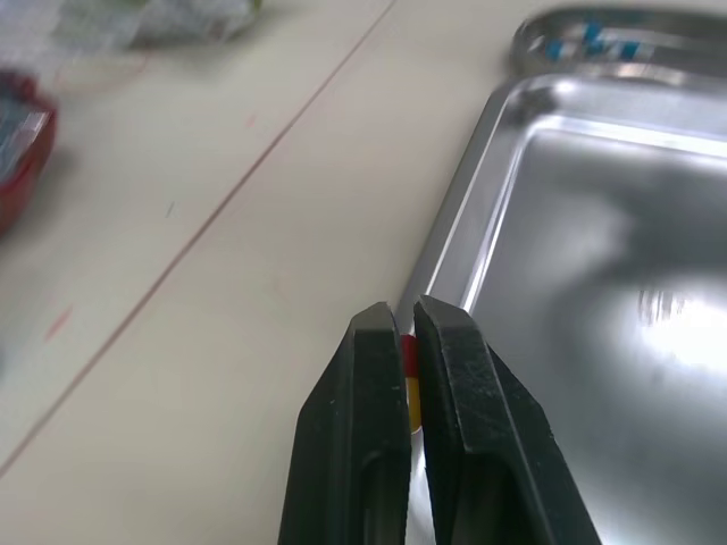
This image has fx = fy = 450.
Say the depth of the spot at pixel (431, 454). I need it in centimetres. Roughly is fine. 7 cm.
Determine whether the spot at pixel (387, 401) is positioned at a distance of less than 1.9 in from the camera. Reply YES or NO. NO.
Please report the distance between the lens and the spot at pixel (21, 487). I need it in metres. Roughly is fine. 0.18 m.
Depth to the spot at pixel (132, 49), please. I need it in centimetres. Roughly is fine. 36 cm.
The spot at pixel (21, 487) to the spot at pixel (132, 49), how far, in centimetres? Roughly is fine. 33 cm.
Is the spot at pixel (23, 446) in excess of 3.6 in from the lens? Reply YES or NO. YES.
